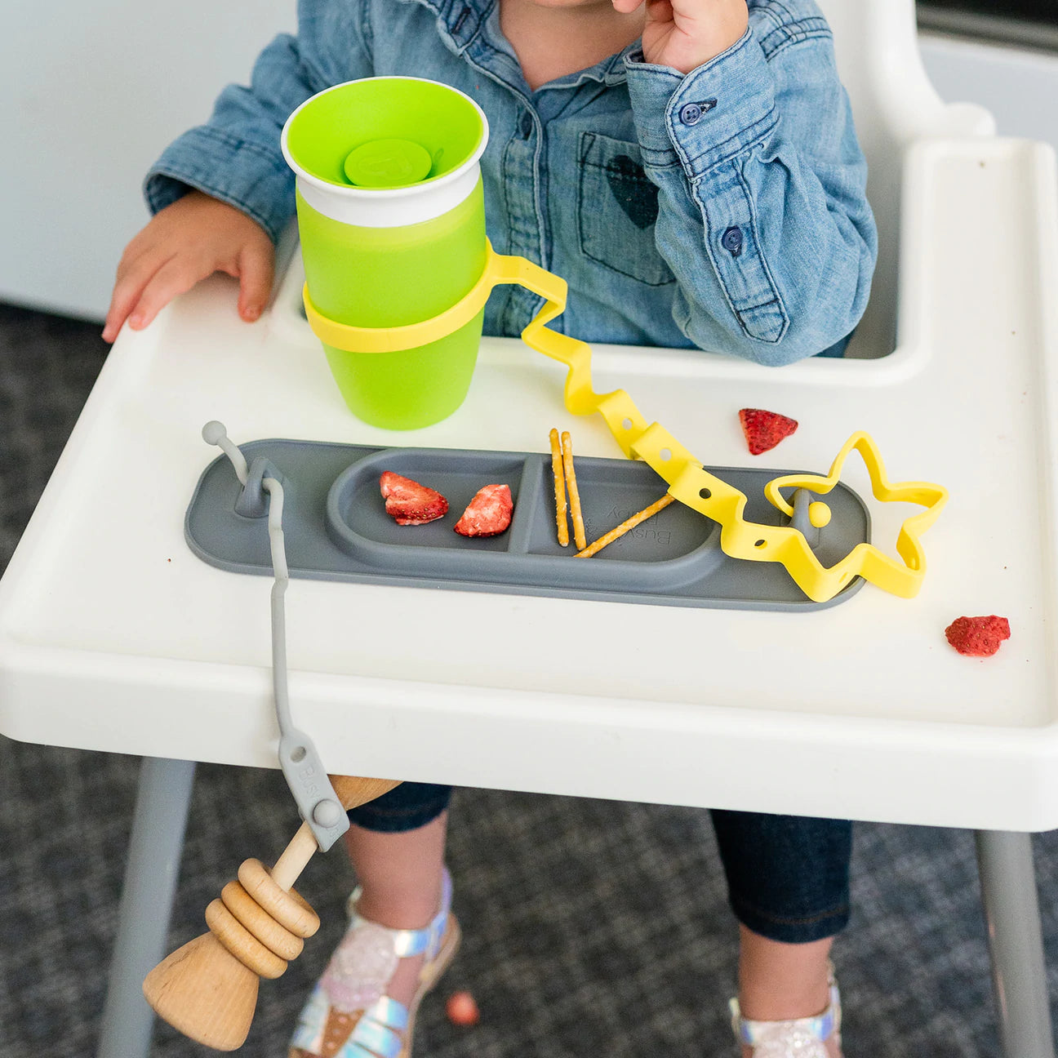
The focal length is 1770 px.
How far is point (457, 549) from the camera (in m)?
0.758
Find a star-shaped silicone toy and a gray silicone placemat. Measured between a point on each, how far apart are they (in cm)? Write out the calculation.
Star-shaped silicone toy: at (885, 494), depth ≈ 76.4 cm
Gray silicone placemat: at (512, 557), depth ≈ 74.8 cm
Offset across the image ≈ 16.3 cm
Depth offset = 76.4 − 74.8 = 1.6 cm
Distance = √(offset across the image² + depth offset²) = √(16.3² + 1.6²) = 16.4 cm
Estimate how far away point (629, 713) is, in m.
0.704
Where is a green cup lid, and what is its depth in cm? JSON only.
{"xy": [387, 163], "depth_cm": 75.9}
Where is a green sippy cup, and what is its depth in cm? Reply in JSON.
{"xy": [393, 236], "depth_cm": 73.6}
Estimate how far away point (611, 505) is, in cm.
78.5
